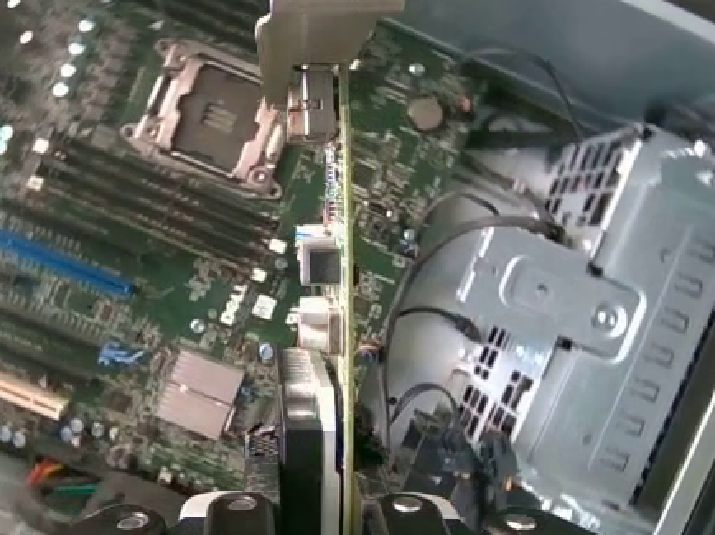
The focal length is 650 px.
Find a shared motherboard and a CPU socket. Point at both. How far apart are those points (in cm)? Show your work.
Shared motherboard: at (102, 290), depth ≈ 39.3 cm
CPU socket: at (208, 122), depth ≈ 38.8 cm
Gap in the image plane ≈ 12.0 cm
Depth gap = 39.3 - 38.8 = 0.5 cm
Distance = √(gap in the image plane² + depth gap²) = √(12.0² + 0.5²) = 12.0 cm
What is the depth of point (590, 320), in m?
0.32
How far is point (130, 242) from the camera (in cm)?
39.0
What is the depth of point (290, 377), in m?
0.15
